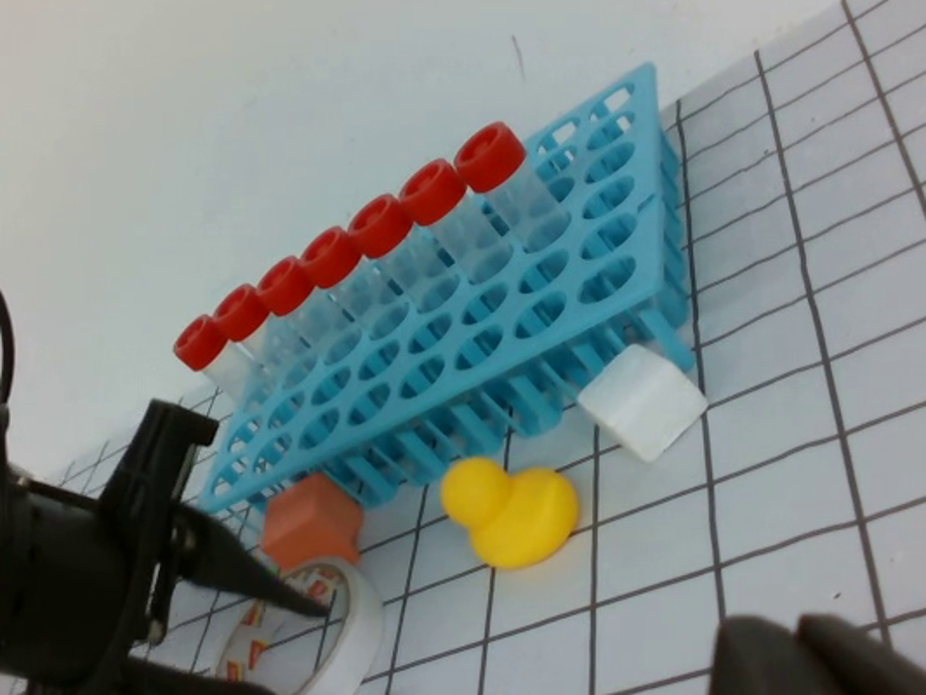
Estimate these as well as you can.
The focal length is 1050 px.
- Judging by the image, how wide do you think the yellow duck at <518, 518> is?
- 4.9 centimeters
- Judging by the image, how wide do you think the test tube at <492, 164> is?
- 2.2 centimeters
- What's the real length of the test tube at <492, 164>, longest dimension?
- 5.8 centimeters
